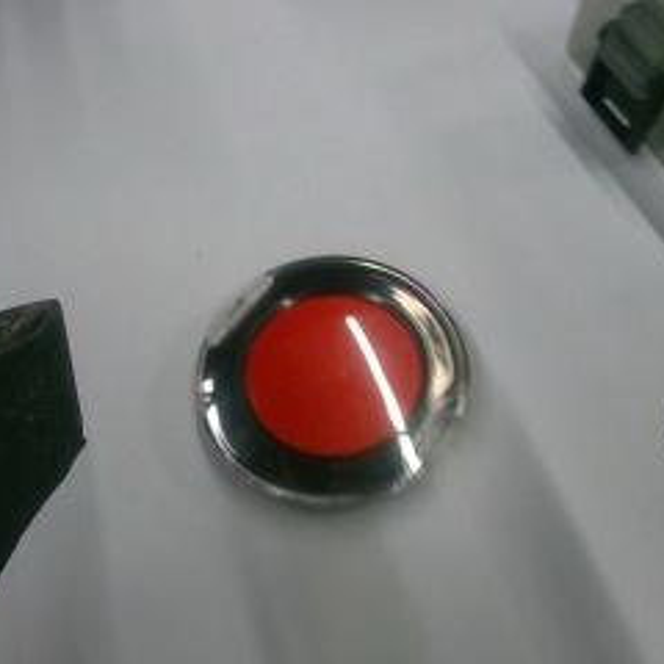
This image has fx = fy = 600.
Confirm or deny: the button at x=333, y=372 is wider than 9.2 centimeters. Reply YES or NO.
NO
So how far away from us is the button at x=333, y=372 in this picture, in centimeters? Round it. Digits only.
14
